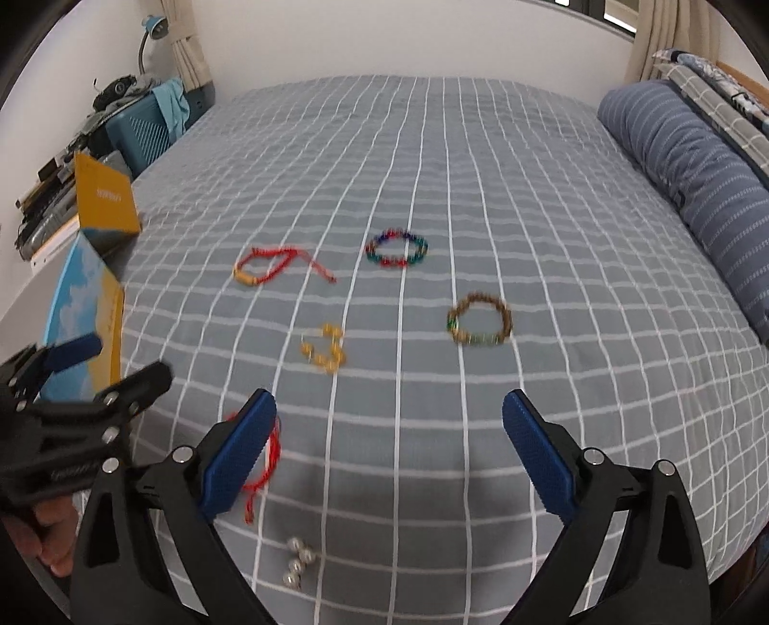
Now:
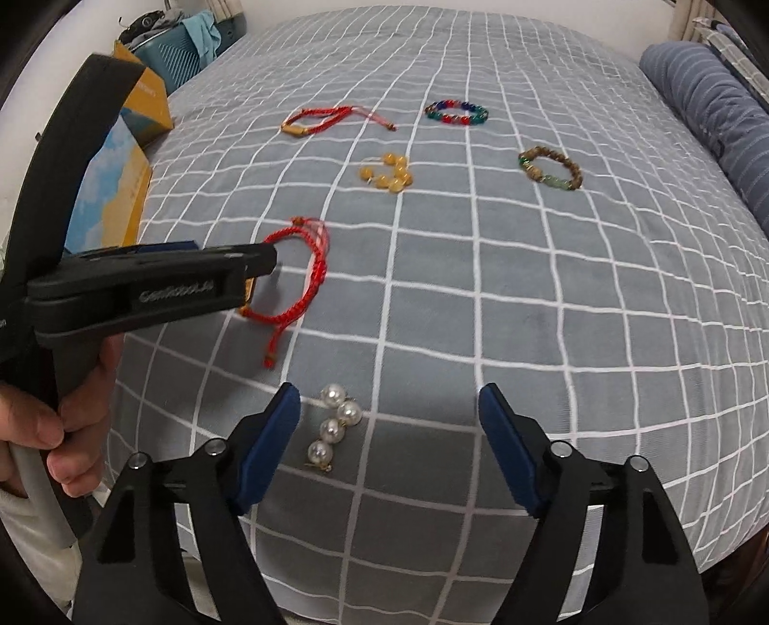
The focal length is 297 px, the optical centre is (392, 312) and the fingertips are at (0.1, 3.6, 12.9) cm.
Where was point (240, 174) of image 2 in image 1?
[201, 329]
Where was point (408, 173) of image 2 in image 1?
[342, 351]
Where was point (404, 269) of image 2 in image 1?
[339, 453]
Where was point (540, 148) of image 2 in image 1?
[473, 294]
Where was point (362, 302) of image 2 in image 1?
[309, 479]
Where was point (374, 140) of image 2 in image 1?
[315, 299]
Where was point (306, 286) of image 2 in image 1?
[267, 462]
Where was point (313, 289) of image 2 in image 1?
[272, 464]
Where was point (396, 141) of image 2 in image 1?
[335, 300]
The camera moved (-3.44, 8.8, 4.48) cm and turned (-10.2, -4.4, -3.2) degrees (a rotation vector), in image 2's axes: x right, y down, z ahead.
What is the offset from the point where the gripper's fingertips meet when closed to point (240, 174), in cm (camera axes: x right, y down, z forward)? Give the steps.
Same point in image 1: (201, 329)
Lens distortion: too large to triangulate
Depth ≈ 22.7 cm
Right of the camera ≈ -14.1 cm
Down from the camera ≈ -12.8 cm
From the fingertips = (right, down, depth) - fingertips = (-14.1, -12.8, 22.7) - (0.1, 3.6, 12.9) = (-14.2, -16.4, 9.8) cm
Between the fingers? no
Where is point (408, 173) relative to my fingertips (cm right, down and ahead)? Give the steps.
Same point in image 1: (342, 351)
Lens distortion: too large to triangulate
Depth ≈ 19.6 cm
Right of the camera ≈ 1.2 cm
Down from the camera ≈ -10.0 cm
From the fingertips = (right, down, depth) - fingertips = (1.2, -10.0, 19.6) - (0.1, 3.6, 12.9) = (1.1, -13.6, 6.7) cm
Between the fingers? no
